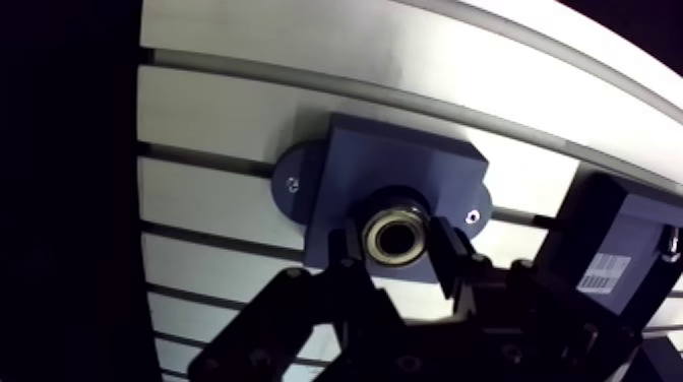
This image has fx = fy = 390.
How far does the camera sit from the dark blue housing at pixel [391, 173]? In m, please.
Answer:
~0.172 meters
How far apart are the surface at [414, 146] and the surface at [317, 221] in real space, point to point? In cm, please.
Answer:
~5.7 centimeters
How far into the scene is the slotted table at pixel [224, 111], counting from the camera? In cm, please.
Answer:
~18.3 centimeters
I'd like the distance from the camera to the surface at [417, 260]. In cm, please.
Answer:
~17.6 centimeters
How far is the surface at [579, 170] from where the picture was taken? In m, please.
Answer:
~0.201 meters
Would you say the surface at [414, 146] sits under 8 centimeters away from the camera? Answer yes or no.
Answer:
No
